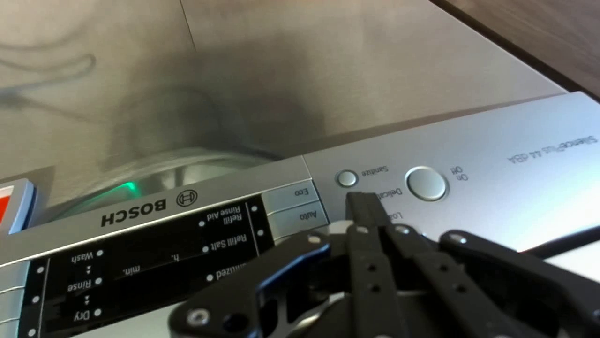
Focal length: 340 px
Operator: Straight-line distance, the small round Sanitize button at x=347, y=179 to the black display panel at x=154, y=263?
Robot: 109 millimetres
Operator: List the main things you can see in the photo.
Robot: Appliance control panel, buttons, black gripper, shiny metallic-looking surface
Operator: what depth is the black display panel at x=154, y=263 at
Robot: 170 millimetres
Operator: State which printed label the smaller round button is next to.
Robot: The smaller round button is next to the Sanitize label.
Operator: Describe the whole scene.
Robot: A silver appliance control panel with printed labels, buttons and a dark display runs diagonally across the view, and its text appears upside down. A black mechanical gripper reaches in from the bottom. Behind the panel is a shiny grey-brown surface with blurry reflections and a green glow.
